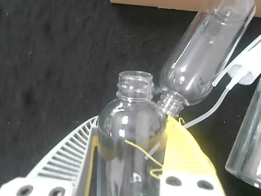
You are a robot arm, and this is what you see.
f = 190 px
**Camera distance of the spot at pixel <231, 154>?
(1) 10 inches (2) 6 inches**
(2)

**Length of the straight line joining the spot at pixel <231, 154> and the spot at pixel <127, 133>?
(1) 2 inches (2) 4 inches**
(2)

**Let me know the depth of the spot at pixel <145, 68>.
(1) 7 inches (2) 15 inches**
(1)

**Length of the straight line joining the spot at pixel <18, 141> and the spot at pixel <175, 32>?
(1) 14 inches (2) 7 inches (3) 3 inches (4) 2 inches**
(2)

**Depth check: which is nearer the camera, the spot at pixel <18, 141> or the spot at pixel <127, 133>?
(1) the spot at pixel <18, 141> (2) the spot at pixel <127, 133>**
(2)

